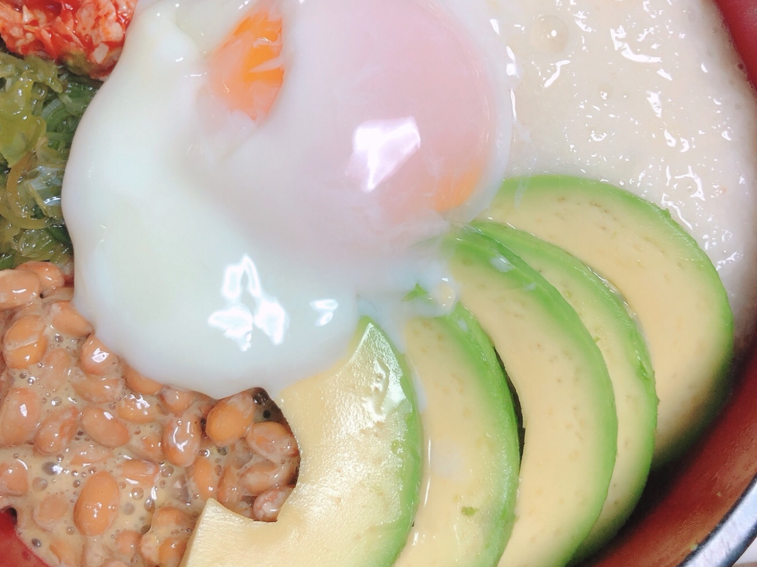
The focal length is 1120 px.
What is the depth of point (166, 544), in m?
0.165
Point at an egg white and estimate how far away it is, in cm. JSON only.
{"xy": [198, 225], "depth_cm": 17.5}
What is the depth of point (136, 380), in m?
0.172
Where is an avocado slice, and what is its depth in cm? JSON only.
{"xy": [547, 416], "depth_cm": 16.4}
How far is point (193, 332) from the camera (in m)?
0.171
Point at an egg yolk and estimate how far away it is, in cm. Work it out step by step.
Position in the image: (361, 95)
Endpoints: (240, 21), (484, 172)
Size in pixels = √((484 - 240)² + (172 - 21)²) = 287 px
Physical size ≈ 4.5 cm
Distance = focal length · physical size / size in pixels = 1120 · 4.5 / 287 = 17.6 cm
